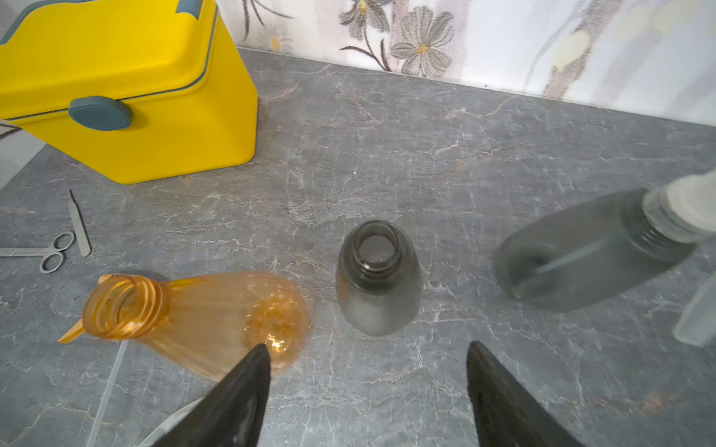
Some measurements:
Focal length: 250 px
the yellow plastic box at (125, 79) height off gripper centerline, wrist view: up 9.0 centimetres
L/R offset from the jaws to the yellow plastic box at (125, 79): left 22.8 centimetres
the yellow plastic box at (125, 79) camera depth: 23.9 centimetres
end effector advance needed to reach the smoky grey translucent plastic bottle at (379, 281): 5.6 centimetres
the smoky grey translucent plastic bottle at (379, 281) offset left or right of the jaws: right 0.9 centimetres
